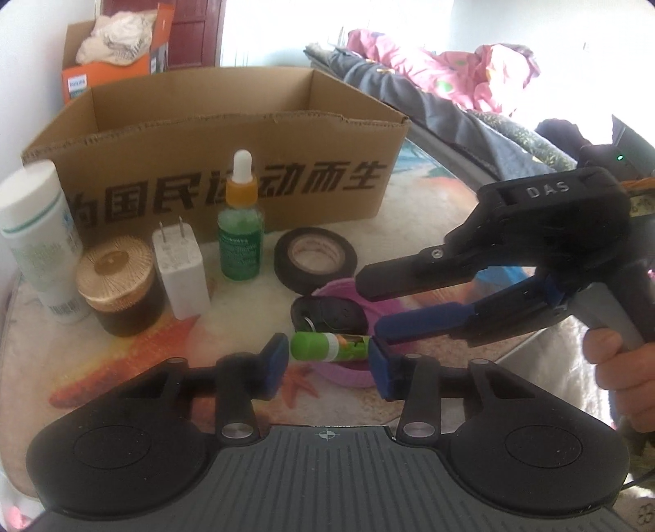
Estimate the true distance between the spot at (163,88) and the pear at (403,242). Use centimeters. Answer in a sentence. No pear in view, so I can't say.
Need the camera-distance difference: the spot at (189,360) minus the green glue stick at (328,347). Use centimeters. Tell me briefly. Roughly 2.5 centimeters farther from the camera.
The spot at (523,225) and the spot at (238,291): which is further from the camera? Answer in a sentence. The farther one is the spot at (238,291).
